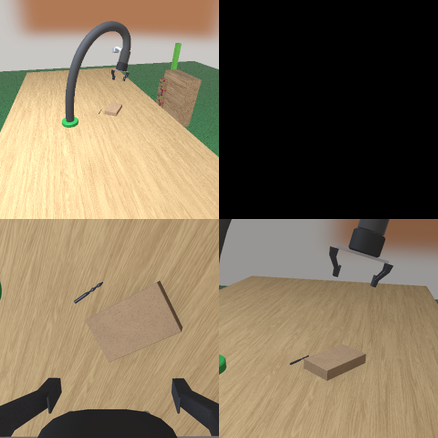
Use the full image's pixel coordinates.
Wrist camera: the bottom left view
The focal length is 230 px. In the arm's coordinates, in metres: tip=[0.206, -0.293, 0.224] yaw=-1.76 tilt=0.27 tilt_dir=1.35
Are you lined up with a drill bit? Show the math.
Drill bit: pixel (87, 293)
Spot straight below the gripper: (156, 324)
Gap right in the picture ≈ -0.114 m
Gap up in the picture ≈ 0.036 m
Picture right, in the arm's axes = (cos(yaw), sin(yaw)) = (cos(-1.76), sin(-1.76)) = (-0.188, -0.982)
Picture up, in the arm's axes = (-sin(yaw), cos(yaw)) = (0.982, -0.188)
Move = gap right × picture right + gap up × picture up = -0.114 × (-0.188, -0.982) + 0.036 × (0.982, -0.188) = (0.057, 0.105) m
New position = tip + move = (0.206, -0.293) + (0.057, 0.105) = (0.263, -0.188) m
Distance to move = √(0.057² + 0.105²) = 0.119 m
Lined up (within 0.02 m)? 0.119 ≥ 0.02, so no
